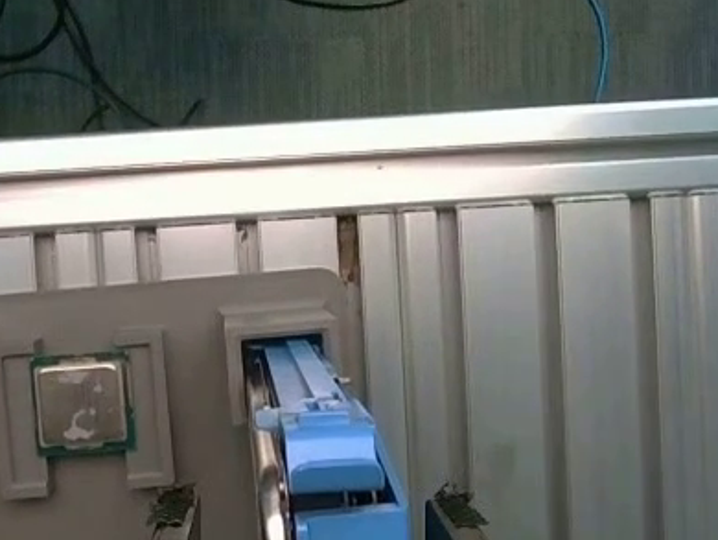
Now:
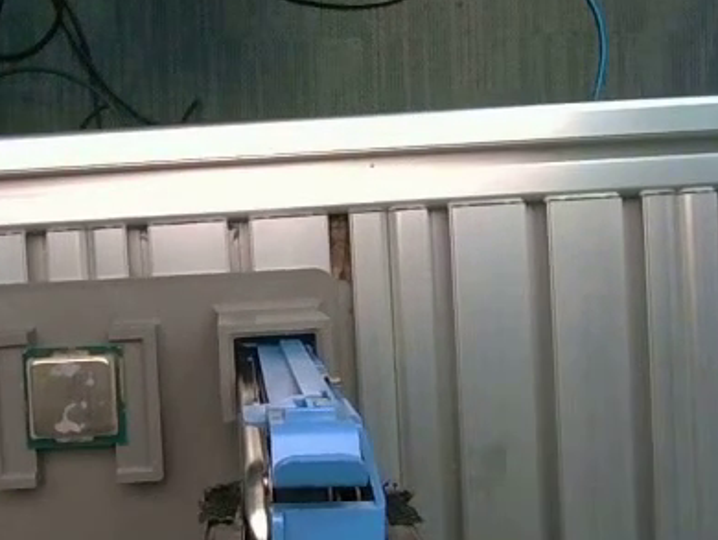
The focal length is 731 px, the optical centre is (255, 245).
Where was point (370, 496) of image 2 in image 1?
[390, 499]
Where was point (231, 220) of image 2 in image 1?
[239, 222]
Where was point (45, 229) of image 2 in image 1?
[52, 231]
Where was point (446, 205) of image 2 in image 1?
[454, 207]
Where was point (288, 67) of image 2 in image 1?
[289, 67]
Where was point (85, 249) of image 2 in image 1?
[94, 251]
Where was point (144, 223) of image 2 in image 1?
[152, 225]
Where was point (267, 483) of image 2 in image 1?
[283, 489]
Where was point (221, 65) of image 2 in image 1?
[223, 65]
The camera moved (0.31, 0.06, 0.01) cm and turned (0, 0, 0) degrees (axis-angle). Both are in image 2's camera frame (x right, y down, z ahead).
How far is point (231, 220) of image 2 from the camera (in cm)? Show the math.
Same point in image 1: (239, 222)
Lens distortion: small
Corrected for the turn = (239, 222) rotated by (0, 0, 0) degrees = (239, 222)
Parallax in x = 239 − 231 = 8 px, too small to triangulate
Depth ≈ 29.0 cm
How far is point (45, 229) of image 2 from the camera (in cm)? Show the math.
Same point in image 1: (52, 231)
Lens distortion: small
Corrected for the turn = (52, 231) rotated by (0, 0, 0) degrees = (52, 231)
Parallax in x = 52 − 45 = 7 px, too small to triangulate
Depth ≈ 28.7 cm
